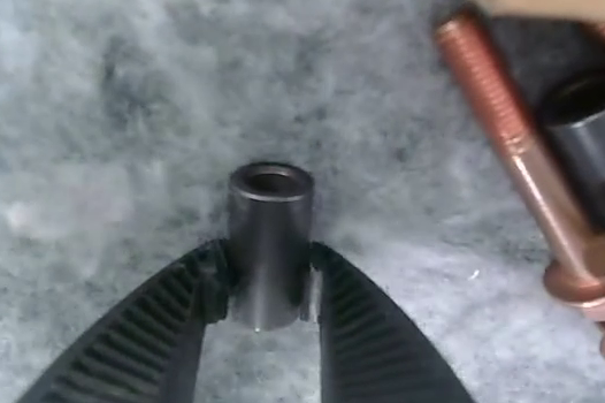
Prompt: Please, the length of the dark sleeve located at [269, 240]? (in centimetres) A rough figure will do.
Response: Roughly 4 cm

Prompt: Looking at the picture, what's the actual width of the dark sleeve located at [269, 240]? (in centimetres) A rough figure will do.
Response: Roughly 2 cm

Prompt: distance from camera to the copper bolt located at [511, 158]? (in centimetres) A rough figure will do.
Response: Roughly 11 cm

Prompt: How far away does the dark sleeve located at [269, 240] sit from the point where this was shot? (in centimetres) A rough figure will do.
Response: Roughly 11 cm

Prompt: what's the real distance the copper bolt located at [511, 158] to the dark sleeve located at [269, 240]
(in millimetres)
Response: Roughly 54 mm

